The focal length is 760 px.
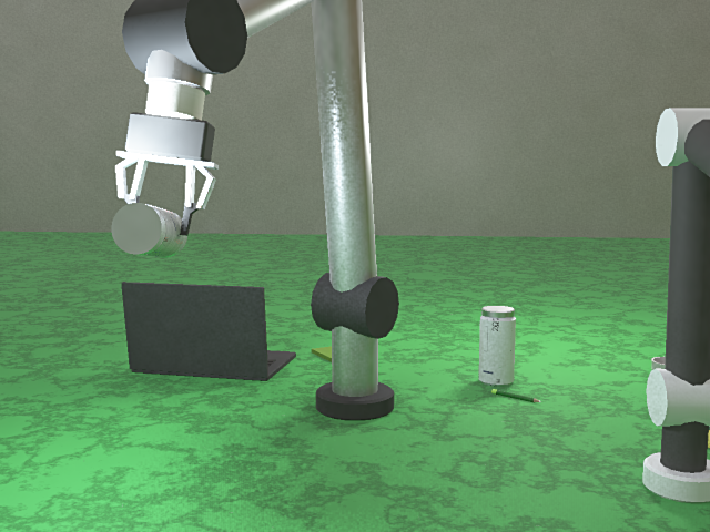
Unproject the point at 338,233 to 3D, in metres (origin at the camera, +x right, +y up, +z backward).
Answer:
(-0.027, 0.056, -1.298)

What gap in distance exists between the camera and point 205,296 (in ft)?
5.06

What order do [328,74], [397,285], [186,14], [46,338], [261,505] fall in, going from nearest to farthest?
1. [186,14]
2. [261,505]
3. [328,74]
4. [46,338]
5. [397,285]

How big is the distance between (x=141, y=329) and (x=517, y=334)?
968 millimetres

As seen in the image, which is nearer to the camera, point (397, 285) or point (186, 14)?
point (186, 14)

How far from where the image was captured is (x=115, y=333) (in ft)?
6.58

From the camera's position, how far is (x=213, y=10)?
3.104ft

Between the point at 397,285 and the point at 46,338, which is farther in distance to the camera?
the point at 397,285

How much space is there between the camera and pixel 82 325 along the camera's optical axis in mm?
2099

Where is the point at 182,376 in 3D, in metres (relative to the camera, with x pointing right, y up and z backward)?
(-0.361, -0.231, -1.596)

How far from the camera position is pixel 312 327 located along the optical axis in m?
2.08

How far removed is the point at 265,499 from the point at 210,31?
60.7 centimetres

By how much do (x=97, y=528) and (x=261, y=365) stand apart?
64.6 cm

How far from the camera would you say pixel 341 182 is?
1275mm

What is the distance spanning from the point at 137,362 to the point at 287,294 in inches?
40.69

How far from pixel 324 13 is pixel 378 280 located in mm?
449

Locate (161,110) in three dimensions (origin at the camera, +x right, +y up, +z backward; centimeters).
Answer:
(-24.2, 19.5, -95.1)

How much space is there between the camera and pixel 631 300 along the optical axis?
8.225 ft

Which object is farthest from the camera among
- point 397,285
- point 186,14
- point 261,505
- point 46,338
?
point 397,285

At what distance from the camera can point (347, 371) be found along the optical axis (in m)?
1.34

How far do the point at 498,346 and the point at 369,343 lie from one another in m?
0.31

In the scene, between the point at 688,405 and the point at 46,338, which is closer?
the point at 688,405

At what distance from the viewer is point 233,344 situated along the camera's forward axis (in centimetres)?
155.4
